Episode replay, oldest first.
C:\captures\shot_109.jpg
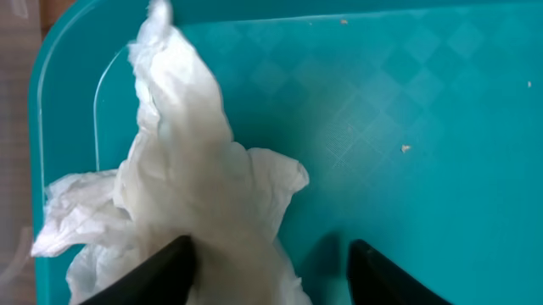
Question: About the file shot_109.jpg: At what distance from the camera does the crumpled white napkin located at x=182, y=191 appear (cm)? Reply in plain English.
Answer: Roughly 9.6 cm from the viewpoint.

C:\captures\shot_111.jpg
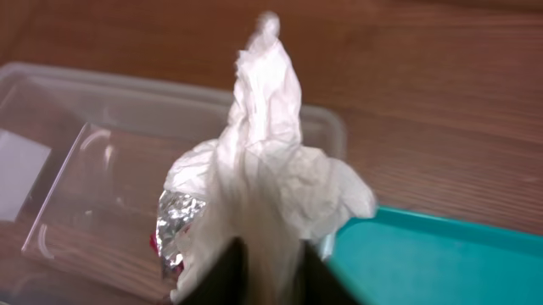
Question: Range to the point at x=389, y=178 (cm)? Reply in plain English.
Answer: It's roughly 27.1 cm from the lens.

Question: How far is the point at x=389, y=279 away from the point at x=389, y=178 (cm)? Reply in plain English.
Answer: Best guess: 9.2 cm.

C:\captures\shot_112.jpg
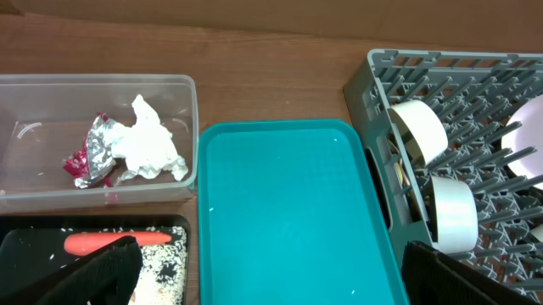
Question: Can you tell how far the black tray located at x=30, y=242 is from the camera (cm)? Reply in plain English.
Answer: The black tray located at x=30, y=242 sits about 38.8 cm away.

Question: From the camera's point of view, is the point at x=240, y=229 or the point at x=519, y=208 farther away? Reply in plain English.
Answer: The point at x=519, y=208.

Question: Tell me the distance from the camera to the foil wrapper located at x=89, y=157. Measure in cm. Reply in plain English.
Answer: 41.7 cm, roughly.

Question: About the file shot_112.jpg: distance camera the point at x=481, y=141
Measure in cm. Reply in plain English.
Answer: It's 58.4 cm away.

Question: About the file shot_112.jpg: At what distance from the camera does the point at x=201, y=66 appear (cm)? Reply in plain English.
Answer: Maybe 57.4 cm.

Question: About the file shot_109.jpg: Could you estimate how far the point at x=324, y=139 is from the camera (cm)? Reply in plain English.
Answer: 11.5 cm, roughly.

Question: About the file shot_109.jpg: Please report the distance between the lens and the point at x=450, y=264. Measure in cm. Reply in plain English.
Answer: Looks like 11.2 cm.

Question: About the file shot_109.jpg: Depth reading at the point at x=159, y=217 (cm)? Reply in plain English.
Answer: Approximately 9.5 cm.

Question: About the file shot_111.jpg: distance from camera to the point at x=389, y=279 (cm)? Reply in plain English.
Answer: I'd say 23.5 cm.

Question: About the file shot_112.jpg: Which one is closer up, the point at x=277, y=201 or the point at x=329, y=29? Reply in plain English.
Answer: That would be the point at x=277, y=201.

